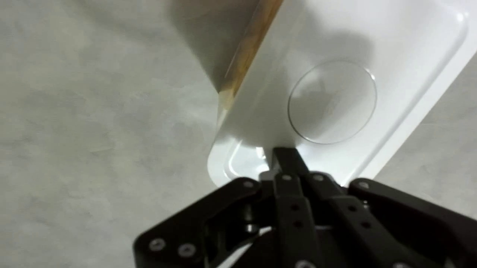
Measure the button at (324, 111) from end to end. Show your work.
Real size ≈ 5.0 cm
Opposite edges: (305, 138), (359, 66)
Size in pixels = √((359 − 305)² + (138 − 66)²) = 90 px
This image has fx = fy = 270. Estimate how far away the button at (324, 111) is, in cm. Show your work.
Distance from the camera = focal length × real size / size in pixels = 270 × 5.0 / 90 = 15.0 cm
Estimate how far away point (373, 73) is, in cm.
15.4
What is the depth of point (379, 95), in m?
0.16
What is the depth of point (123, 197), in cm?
37.9
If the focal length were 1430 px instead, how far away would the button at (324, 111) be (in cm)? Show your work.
Distance from the camera = focal length × real size / size in pixels = 1430 × 5.0 / 90 = 79.4 cm
